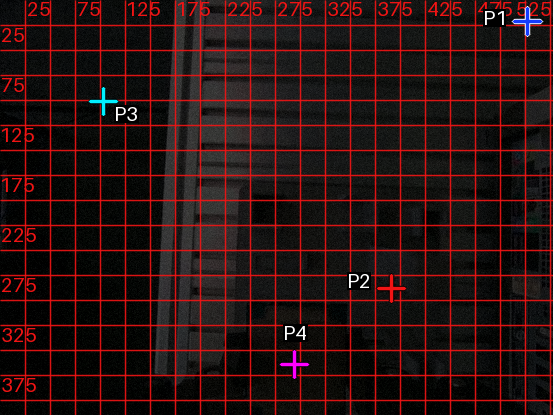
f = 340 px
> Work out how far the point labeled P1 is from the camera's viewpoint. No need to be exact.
around 386 mm
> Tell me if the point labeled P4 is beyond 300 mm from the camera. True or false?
false
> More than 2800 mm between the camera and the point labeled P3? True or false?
false
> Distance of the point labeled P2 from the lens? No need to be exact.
around 367 mm
